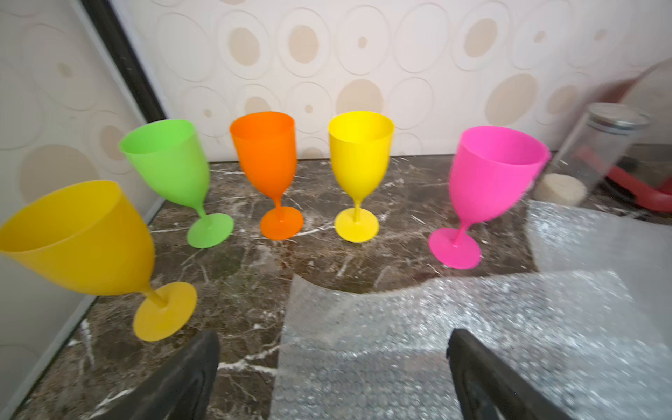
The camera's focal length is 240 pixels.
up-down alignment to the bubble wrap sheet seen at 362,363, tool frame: 17.1 centimetres down
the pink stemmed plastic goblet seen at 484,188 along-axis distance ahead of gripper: 17.0 centimetres
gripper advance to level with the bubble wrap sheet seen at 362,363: 9.7 centimetres
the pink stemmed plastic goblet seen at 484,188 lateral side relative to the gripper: right
